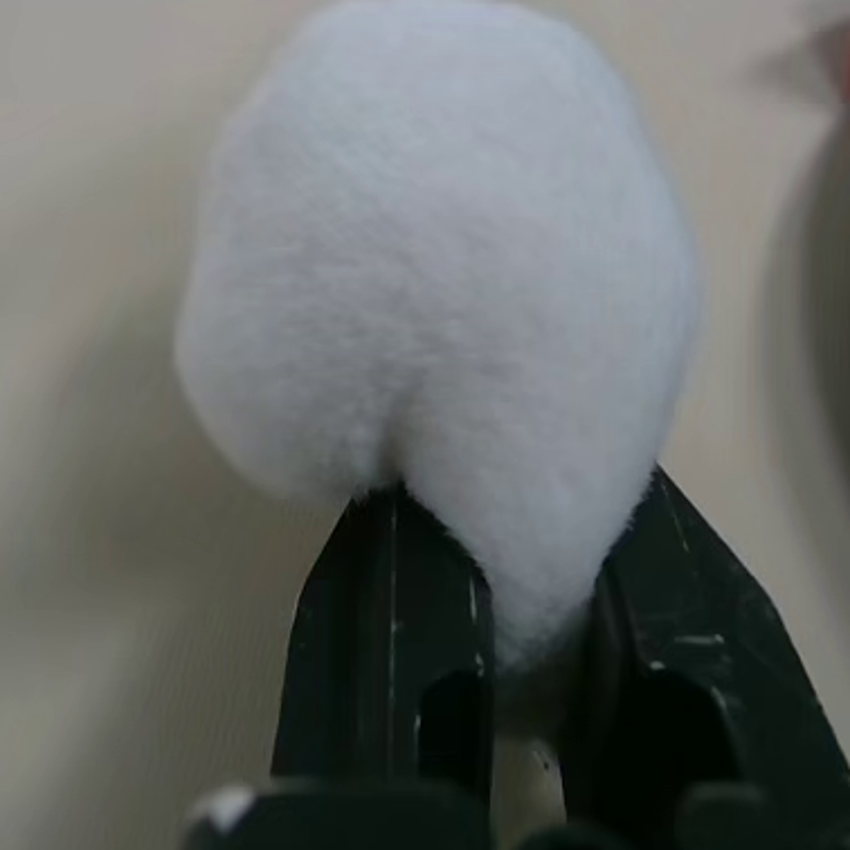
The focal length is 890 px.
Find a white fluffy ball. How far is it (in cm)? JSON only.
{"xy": [437, 264], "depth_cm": 6.6}
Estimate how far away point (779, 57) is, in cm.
15.6
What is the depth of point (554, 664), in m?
0.07
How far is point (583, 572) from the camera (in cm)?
6.5
